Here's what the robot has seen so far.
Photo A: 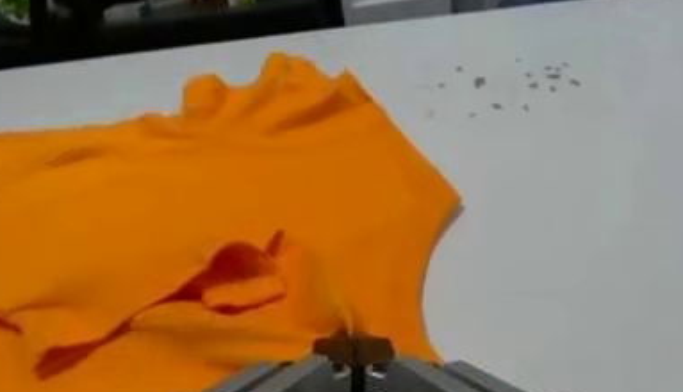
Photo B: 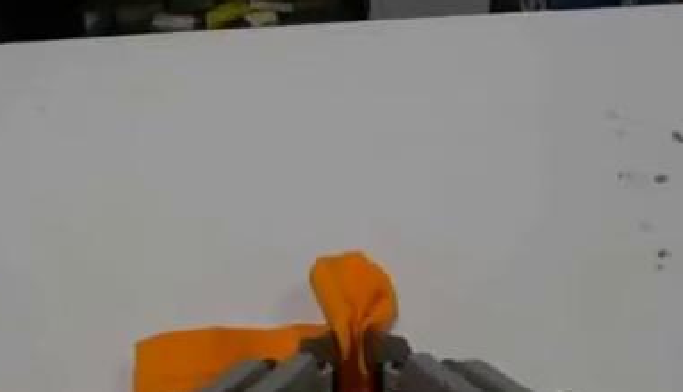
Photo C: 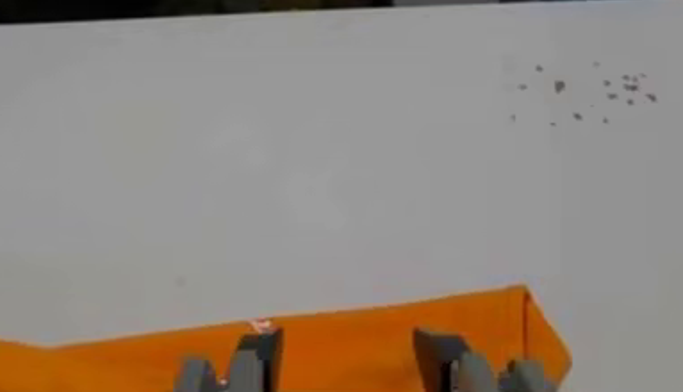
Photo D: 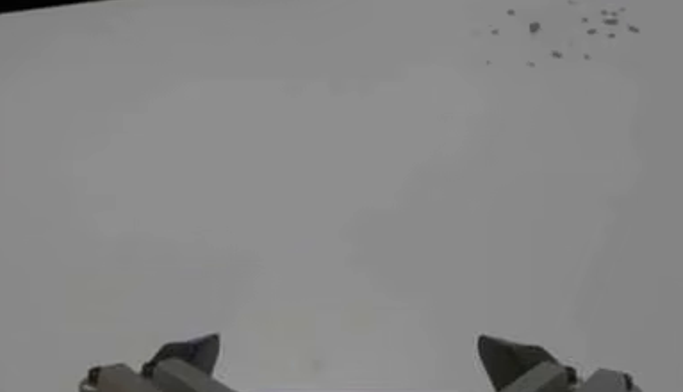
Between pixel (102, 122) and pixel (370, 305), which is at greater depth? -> That would be pixel (102, 122).
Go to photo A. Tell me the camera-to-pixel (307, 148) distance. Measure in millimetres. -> I'd estimate 424 mm.
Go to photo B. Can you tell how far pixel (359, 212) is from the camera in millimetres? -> Somewhere near 278 mm.
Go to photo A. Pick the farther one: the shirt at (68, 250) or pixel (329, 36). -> It would be pixel (329, 36).
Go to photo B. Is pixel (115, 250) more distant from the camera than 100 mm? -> Yep.
